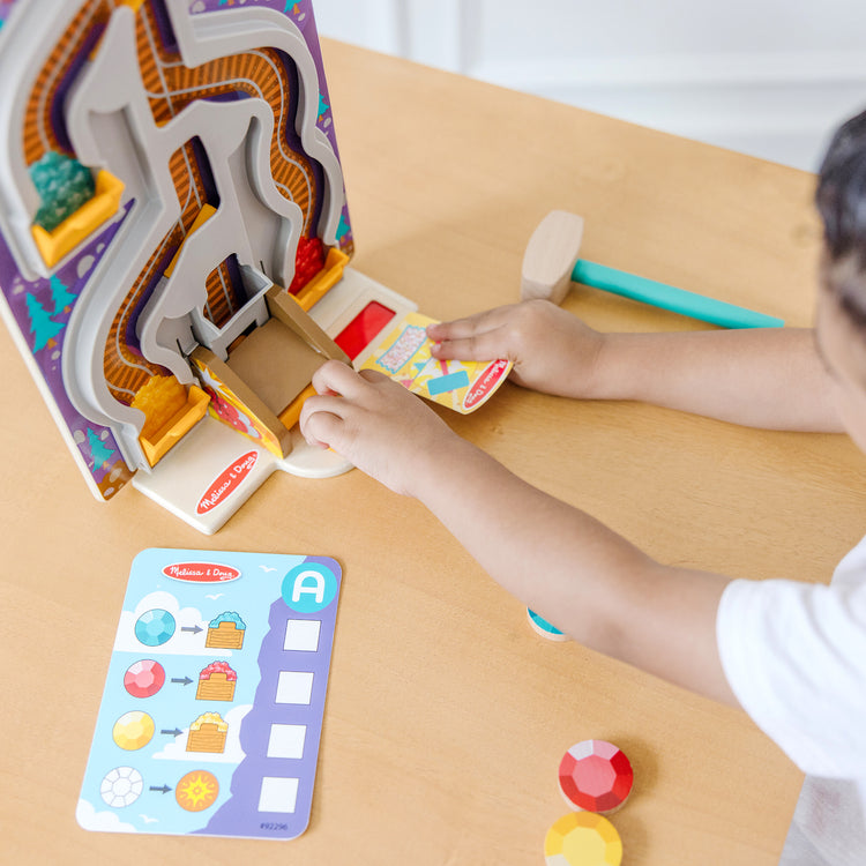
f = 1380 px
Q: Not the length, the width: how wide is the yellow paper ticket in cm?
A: Approx. 4.3 centimetres.
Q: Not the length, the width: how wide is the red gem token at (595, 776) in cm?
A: Approx. 3.5 centimetres.
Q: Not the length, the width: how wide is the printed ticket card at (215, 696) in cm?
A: Approx. 10.8 centimetres.
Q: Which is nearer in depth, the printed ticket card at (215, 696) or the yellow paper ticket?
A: The printed ticket card.
